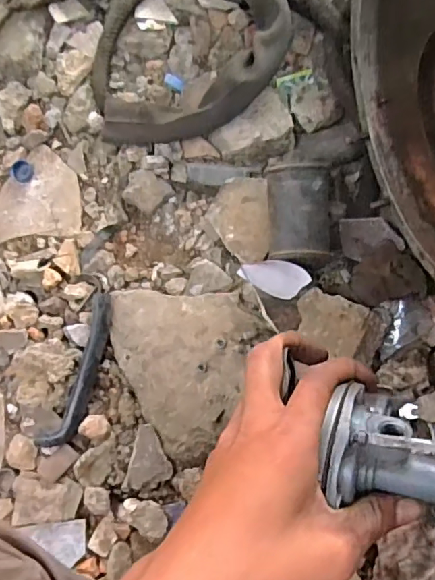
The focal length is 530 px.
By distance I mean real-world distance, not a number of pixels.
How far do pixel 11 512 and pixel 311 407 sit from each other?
1.779ft

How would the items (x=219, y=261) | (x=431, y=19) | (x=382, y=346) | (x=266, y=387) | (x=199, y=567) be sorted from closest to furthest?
(x=199, y=567)
(x=266, y=387)
(x=431, y=19)
(x=382, y=346)
(x=219, y=261)

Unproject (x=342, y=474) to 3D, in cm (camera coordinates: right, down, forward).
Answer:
(5.9, 8.8, 24.5)

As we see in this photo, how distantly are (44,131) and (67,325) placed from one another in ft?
0.91

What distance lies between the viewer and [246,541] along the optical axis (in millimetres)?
218

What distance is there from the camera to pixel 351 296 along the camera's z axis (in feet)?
2.08

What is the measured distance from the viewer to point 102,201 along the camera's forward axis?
0.74 meters

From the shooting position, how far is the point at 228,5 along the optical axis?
2.352 feet

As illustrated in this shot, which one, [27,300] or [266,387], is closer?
[266,387]

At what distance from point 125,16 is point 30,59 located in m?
0.14

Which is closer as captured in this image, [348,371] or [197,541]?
[197,541]

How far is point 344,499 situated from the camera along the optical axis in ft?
0.81

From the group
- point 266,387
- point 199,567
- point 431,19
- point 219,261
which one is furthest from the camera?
point 219,261

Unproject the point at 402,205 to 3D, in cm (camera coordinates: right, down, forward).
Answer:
(20.7, -9.4, 58.8)

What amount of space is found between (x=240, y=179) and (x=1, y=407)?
0.43m

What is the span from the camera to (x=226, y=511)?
8.93 inches

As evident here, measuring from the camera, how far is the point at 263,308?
2.159 feet

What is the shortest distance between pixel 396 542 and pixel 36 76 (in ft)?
2.45

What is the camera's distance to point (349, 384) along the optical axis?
26.7 cm

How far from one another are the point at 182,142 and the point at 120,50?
0.16m

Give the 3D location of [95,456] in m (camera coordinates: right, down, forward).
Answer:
(-0.152, 0.208, 0.647)

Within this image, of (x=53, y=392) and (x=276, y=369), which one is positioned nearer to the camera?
(x=276, y=369)

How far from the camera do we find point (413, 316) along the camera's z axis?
0.64 metres
